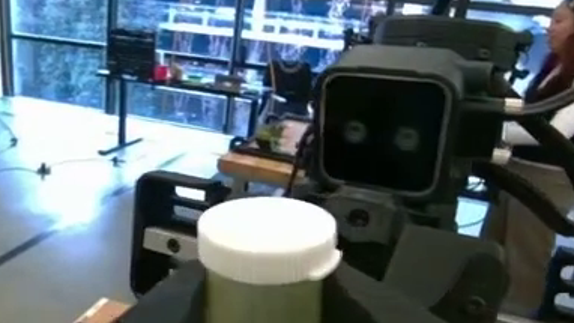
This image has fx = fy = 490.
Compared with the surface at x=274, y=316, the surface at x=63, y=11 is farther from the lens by 5032 mm.
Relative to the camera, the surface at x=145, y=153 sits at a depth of 4674 mm.
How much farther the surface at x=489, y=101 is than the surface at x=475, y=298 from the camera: 36 mm.
